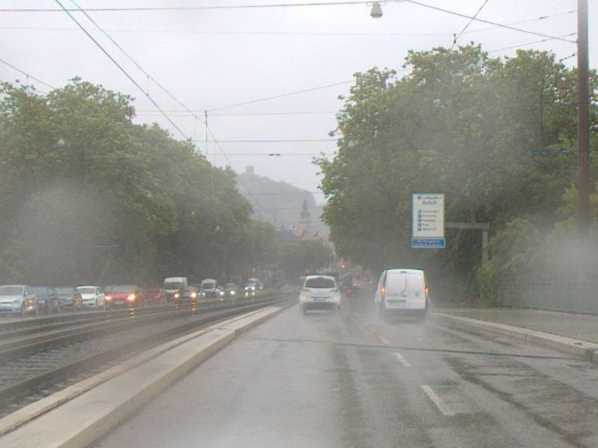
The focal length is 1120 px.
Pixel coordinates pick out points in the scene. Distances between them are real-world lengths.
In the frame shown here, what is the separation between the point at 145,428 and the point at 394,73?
6350 centimetres

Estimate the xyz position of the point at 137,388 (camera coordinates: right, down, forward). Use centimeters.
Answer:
(-172, 168, 1203)

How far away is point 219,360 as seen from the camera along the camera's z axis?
1738 centimetres

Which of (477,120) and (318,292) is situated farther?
(477,120)

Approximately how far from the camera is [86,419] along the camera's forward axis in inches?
376

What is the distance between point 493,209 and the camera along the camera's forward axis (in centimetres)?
6900

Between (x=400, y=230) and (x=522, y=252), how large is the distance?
14.6 metres

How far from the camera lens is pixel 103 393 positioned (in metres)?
11.4

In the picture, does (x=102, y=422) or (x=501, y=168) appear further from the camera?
(x=501, y=168)

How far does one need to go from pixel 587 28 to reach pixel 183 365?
29.9 metres

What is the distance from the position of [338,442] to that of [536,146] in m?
67.6

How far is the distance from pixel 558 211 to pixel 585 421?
4595 cm

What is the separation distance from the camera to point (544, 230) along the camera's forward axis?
56.9 m

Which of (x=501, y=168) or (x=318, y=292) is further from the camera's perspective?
(x=501, y=168)

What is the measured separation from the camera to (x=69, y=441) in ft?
28.3

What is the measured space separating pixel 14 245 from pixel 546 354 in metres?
66.0

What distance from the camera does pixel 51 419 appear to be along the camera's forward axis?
935 centimetres

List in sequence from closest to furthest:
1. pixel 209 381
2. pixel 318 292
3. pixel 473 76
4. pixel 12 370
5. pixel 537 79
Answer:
pixel 209 381, pixel 12 370, pixel 318 292, pixel 537 79, pixel 473 76

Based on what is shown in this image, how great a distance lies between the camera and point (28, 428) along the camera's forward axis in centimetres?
891

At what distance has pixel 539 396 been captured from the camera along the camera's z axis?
13.2 metres

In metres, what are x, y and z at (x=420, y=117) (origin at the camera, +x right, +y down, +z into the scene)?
(7.58, -6.33, 69.79)

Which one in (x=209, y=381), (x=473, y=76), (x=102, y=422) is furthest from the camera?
(x=473, y=76)

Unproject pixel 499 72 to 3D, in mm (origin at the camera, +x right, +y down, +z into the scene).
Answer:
(11973, -8655, 66668)
